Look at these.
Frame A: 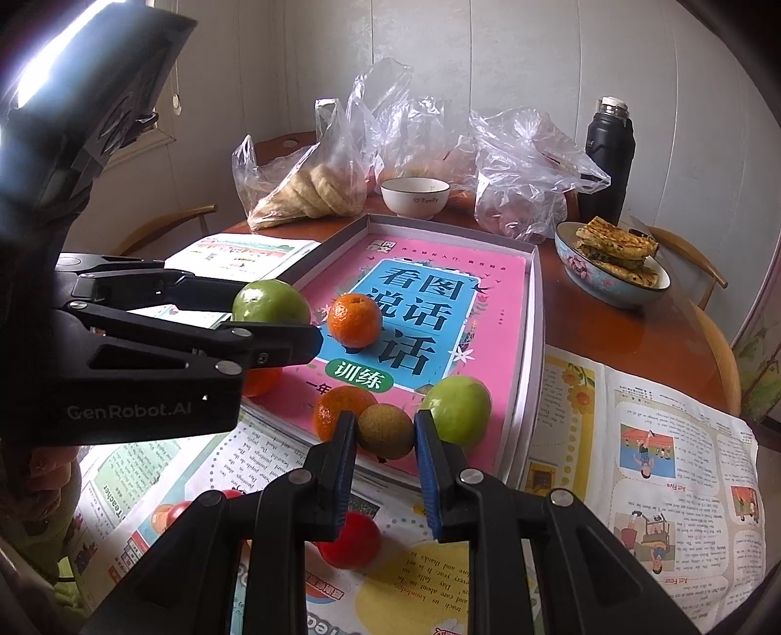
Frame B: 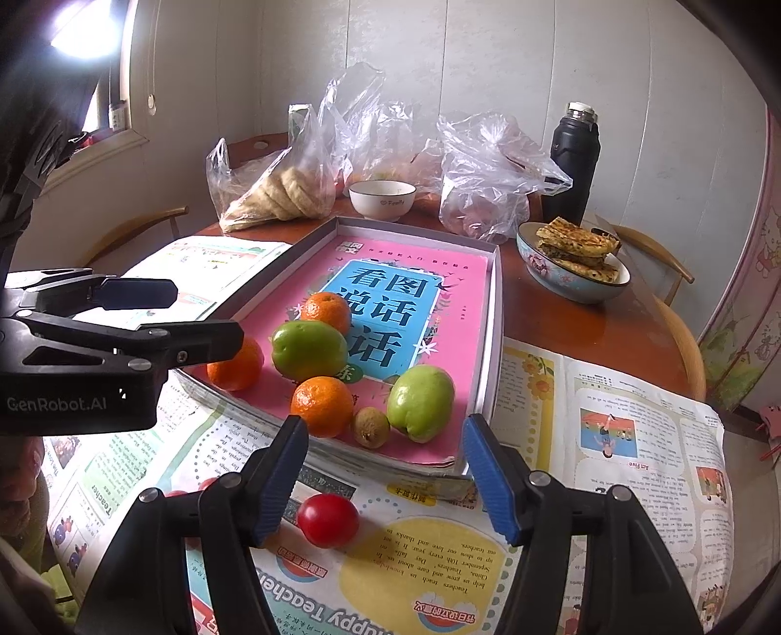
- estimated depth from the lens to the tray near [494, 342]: 220mm
